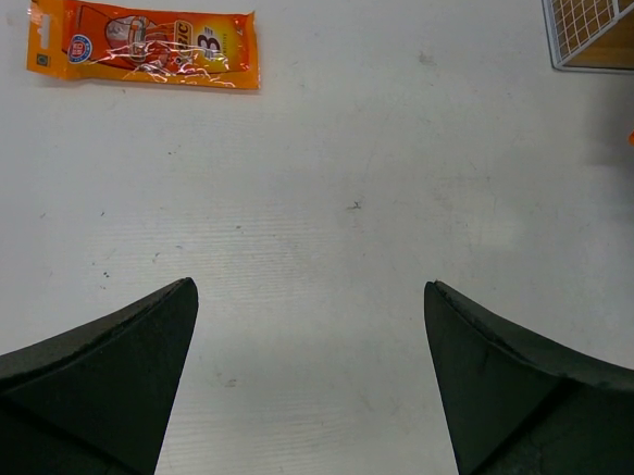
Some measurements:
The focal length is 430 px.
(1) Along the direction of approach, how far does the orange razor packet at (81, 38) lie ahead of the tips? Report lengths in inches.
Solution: About 10.5 in.
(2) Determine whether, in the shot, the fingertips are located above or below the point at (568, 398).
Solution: Above.
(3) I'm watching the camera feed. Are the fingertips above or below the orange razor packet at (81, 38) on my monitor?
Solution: Below.
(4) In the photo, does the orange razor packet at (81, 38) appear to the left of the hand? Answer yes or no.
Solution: Yes.
